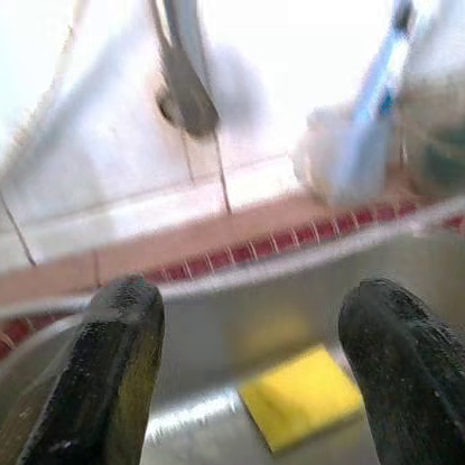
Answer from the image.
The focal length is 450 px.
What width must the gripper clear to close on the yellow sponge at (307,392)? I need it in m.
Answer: approximately 0.092 m
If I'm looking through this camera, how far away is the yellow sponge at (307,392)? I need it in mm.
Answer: approximately 403 mm
